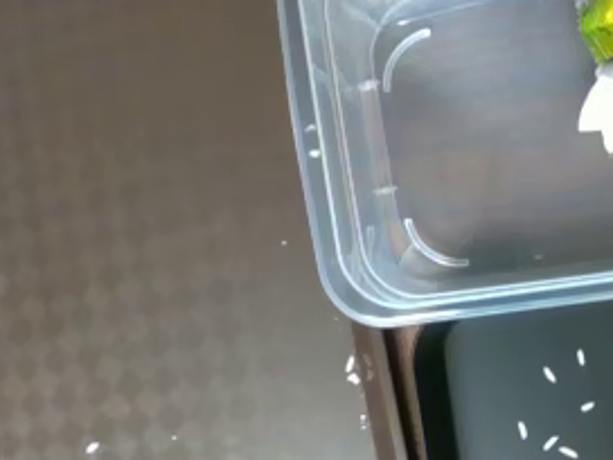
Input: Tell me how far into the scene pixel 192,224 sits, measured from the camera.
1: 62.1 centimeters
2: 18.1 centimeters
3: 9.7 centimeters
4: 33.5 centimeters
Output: 4
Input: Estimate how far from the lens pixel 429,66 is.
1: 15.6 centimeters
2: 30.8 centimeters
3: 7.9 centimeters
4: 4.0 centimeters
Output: 2
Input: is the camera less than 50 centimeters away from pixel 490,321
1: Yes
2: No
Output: 1
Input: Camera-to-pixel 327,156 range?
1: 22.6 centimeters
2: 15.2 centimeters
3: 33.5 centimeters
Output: 1
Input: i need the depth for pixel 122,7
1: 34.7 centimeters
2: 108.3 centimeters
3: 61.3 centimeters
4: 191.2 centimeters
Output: 1
